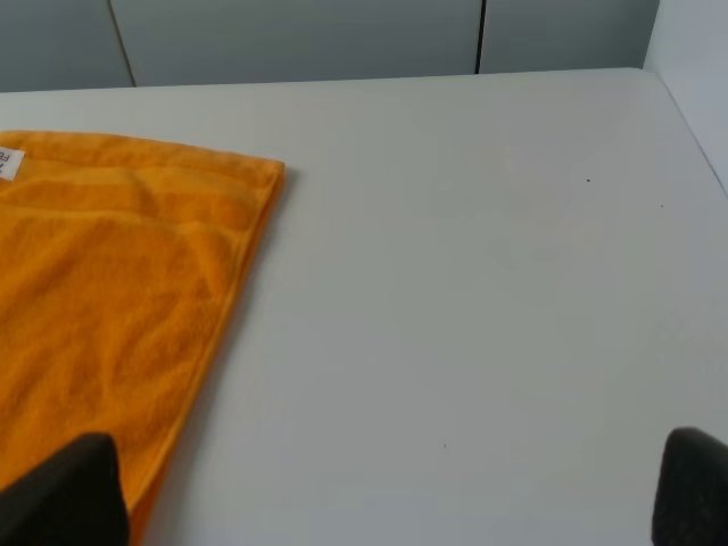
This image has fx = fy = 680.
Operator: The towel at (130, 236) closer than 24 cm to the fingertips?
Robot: no
